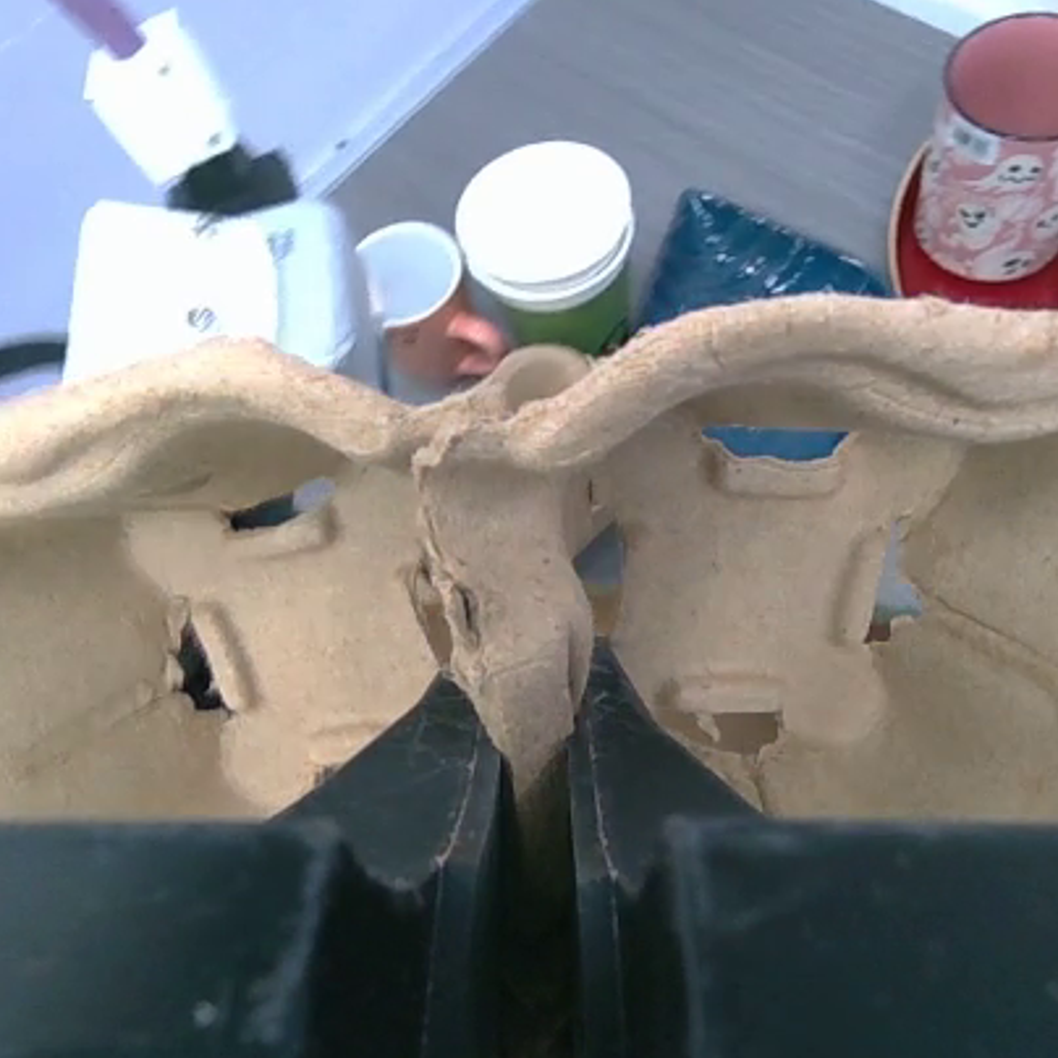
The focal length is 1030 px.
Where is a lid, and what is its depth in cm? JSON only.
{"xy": [546, 208], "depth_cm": 52.1}
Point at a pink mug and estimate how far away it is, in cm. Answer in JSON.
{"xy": [1035, 82], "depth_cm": 50.9}
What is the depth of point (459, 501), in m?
0.09
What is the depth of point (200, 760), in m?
0.16
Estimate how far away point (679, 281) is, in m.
0.61
